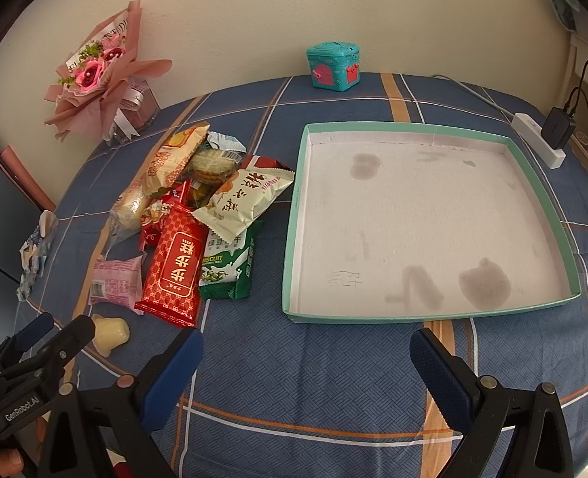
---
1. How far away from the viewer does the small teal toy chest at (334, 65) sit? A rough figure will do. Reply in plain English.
The depth is 35 cm.
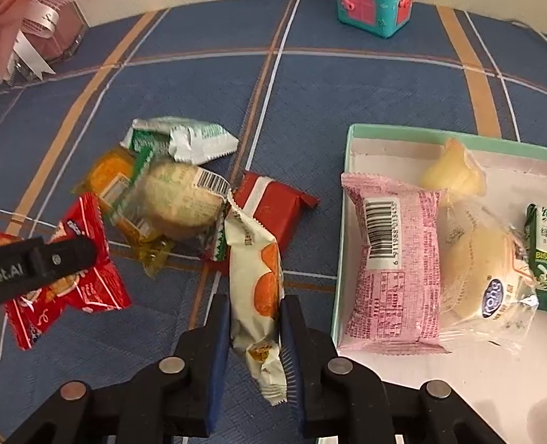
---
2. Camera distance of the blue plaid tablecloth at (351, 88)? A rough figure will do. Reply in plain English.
About 27 cm.
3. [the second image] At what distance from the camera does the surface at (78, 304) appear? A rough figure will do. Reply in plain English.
Estimated at 15 cm.
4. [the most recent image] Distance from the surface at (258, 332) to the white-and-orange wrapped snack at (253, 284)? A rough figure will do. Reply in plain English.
That's roughly 2 cm.
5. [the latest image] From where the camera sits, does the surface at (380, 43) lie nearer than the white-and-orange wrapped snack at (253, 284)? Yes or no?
no
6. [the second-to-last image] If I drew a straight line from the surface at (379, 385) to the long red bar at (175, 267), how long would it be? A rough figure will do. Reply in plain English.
Roughly 20 cm.
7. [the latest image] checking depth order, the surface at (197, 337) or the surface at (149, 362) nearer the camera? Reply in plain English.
The surface at (197, 337) is nearer.
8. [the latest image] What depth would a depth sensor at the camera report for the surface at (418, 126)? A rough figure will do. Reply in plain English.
Roughly 24 cm from the viewpoint.
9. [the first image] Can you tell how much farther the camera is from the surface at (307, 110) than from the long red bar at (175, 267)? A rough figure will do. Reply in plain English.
It's 15 cm deeper.
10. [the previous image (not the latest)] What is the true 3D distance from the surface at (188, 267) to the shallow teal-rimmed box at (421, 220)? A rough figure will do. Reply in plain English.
roughly 23 cm
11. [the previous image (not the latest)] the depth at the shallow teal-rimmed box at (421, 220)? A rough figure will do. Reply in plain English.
Maybe 22 cm.
